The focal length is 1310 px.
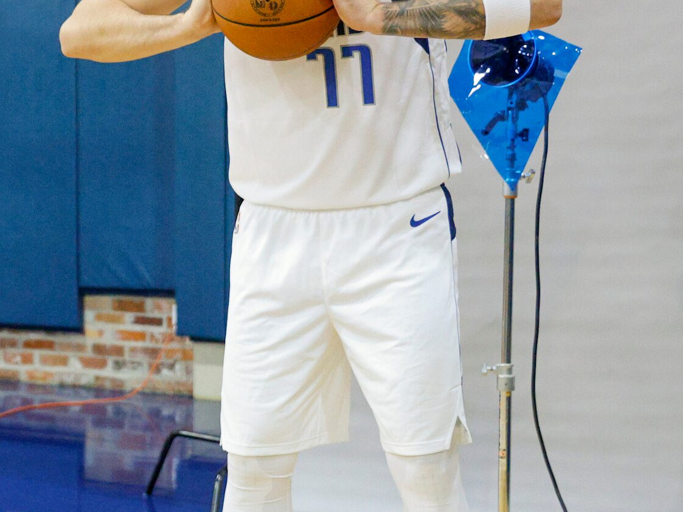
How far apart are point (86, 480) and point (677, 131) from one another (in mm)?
2246

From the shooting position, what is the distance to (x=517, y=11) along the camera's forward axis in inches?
80.0

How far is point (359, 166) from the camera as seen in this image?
7.05 ft

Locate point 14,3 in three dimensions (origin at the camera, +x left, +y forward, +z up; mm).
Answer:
(1563, 6177, 1212)

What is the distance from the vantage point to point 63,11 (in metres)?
6.08

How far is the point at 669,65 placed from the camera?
3577 mm

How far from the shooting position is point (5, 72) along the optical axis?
20.4 feet

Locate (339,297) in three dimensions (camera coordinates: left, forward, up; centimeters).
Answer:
(0, 215, -7)

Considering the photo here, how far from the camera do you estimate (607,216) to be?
3.62 meters

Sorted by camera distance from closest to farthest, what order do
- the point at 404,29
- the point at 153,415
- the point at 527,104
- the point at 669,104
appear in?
the point at 404,29, the point at 527,104, the point at 669,104, the point at 153,415

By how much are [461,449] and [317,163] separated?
5.66 ft

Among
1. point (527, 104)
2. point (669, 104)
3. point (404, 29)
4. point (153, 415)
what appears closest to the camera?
point (404, 29)

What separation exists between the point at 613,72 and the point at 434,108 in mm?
1528

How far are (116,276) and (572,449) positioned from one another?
3.03 meters

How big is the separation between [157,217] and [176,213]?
0.53ft

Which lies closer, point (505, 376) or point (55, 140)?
point (505, 376)

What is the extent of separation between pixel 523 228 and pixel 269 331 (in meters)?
1.65

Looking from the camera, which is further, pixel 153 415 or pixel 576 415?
pixel 153 415

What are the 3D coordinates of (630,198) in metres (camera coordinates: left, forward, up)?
(-0.76, 3.60, 0.15)

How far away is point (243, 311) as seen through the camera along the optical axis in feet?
7.27

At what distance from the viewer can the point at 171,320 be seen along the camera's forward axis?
243 inches

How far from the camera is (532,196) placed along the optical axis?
12.0 feet

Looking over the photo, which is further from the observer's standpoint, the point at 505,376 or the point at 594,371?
the point at 594,371
